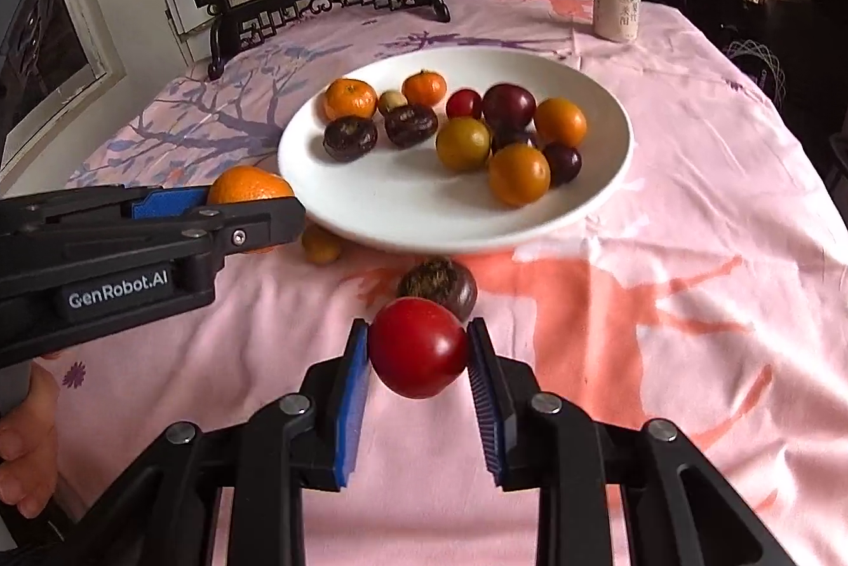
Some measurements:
[request] How distant is the red tomato at (418, 345) from the pink patterned cloth at (711, 299)?
[reply] 17.4 cm
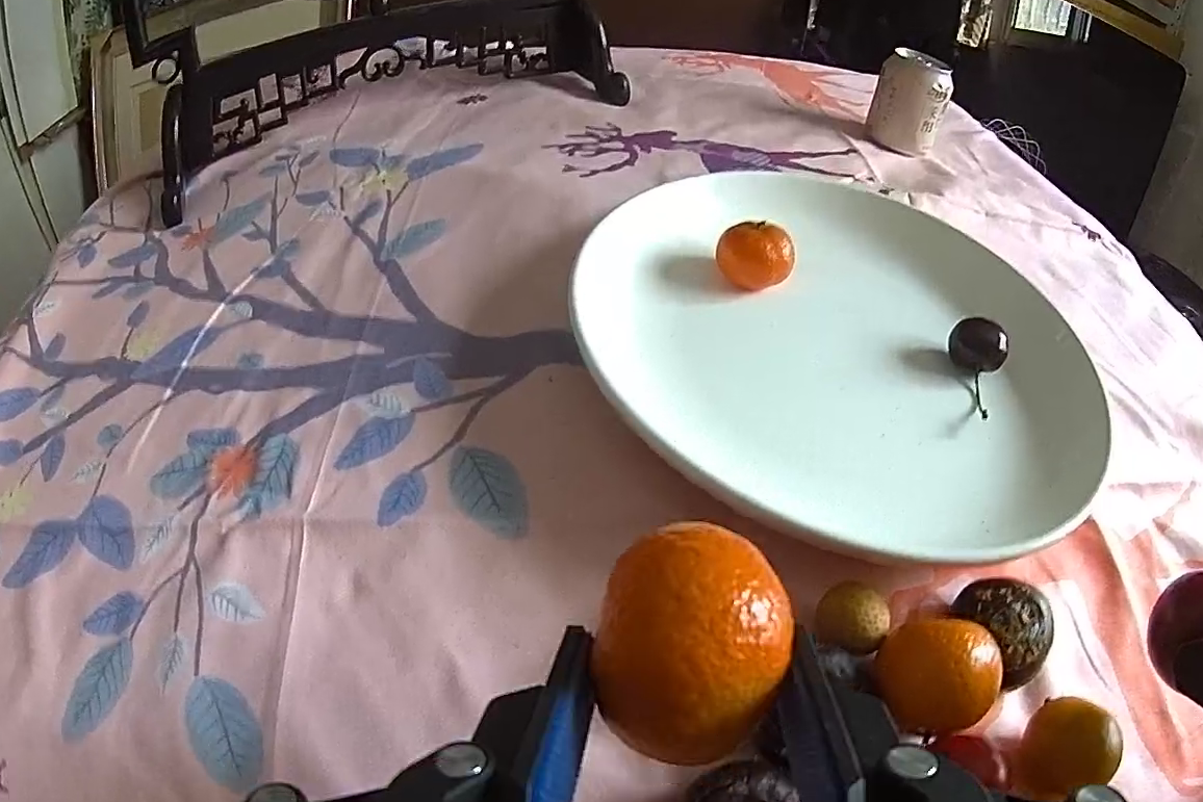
[request] How distant is the small tan fruit at (852, 618) from the white plate at (813, 402)?
[reply] 10.7 cm
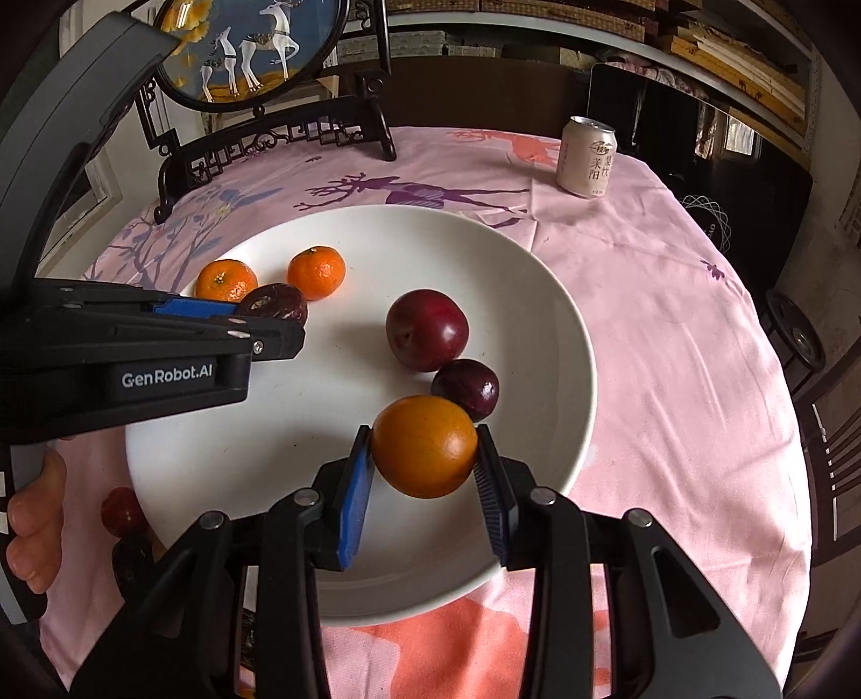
[request] How distant is the drink can at (587, 151) from the orange fruit at (423, 437)?
[reply] 34.7 cm
